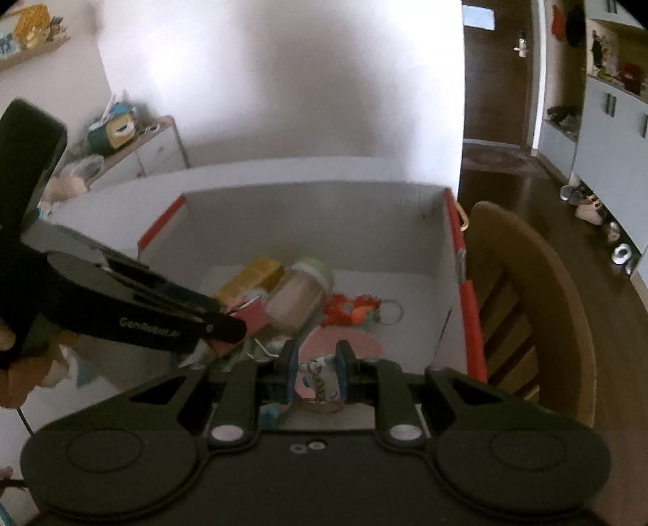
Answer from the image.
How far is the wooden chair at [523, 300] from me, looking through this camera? 29.2 centimetres
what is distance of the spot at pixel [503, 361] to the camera 34.5 centimetres
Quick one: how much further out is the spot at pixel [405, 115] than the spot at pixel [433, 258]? 71.8 centimetres
